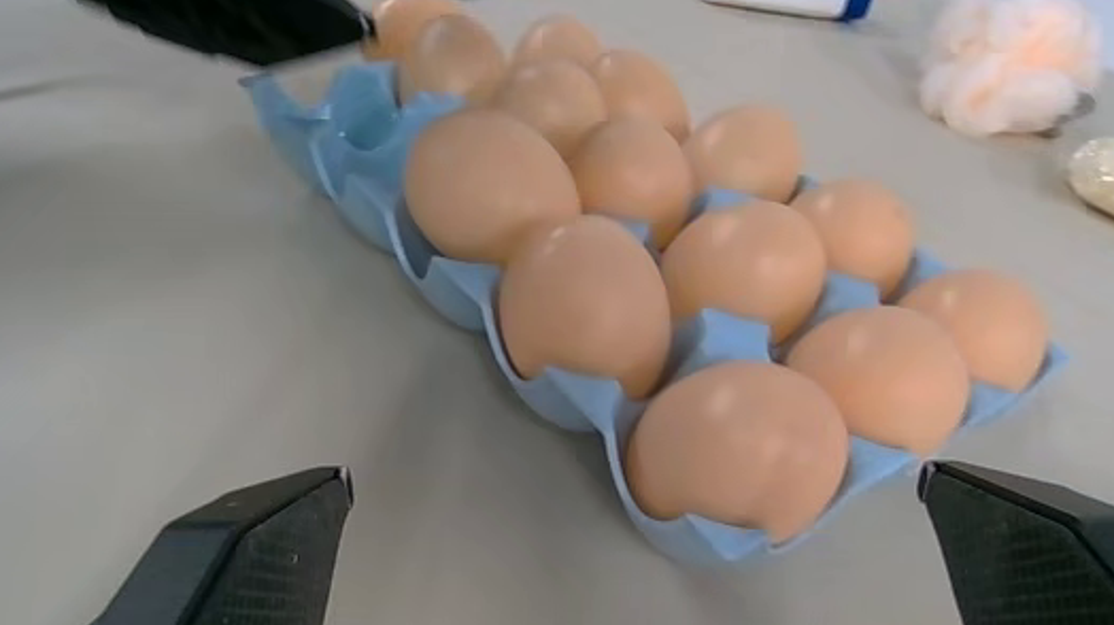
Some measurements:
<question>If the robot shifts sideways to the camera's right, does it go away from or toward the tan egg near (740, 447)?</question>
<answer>toward</answer>
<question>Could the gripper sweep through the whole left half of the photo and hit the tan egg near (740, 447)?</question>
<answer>no</answer>
